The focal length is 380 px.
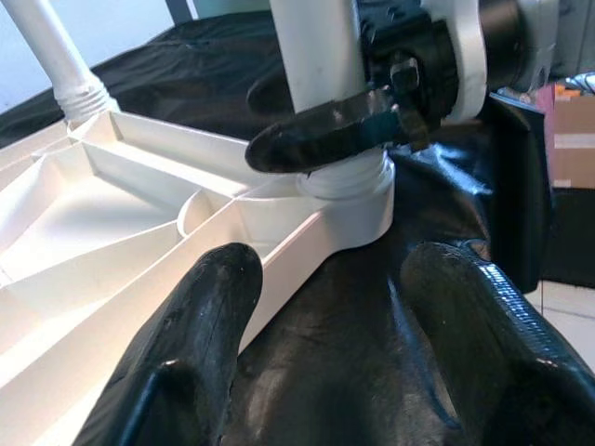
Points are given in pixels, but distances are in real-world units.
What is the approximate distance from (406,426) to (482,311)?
0.285 ft

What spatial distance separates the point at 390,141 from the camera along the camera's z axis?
0.173m

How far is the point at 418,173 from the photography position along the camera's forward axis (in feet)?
0.797

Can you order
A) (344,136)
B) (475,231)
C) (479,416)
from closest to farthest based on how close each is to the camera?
(479,416) → (344,136) → (475,231)

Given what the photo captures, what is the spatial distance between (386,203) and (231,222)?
84mm

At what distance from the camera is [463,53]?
0.516 ft

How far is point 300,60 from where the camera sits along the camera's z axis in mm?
168

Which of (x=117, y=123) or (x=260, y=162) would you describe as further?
(x=117, y=123)

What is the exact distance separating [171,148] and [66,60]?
0.148 metres

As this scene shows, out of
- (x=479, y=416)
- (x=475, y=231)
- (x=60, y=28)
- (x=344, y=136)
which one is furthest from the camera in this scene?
(x=60, y=28)

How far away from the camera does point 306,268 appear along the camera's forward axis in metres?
0.192

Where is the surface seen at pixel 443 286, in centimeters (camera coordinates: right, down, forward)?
(3.0, 1.4, 8.1)

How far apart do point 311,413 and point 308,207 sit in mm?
100

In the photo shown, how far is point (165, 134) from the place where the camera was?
12.29 inches

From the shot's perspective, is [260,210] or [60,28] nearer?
[260,210]

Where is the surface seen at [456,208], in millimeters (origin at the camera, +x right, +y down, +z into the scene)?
(86, -8, 212)

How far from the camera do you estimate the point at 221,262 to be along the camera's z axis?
0.085 metres

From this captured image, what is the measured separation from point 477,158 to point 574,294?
0.821 meters

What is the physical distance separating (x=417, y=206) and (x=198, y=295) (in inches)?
6.81

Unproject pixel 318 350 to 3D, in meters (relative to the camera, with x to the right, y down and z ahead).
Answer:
(0.007, 0.056, 0.163)

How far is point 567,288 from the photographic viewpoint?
2.881 ft

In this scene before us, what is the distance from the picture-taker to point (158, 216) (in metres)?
0.259

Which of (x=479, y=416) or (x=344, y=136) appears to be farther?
(x=344, y=136)
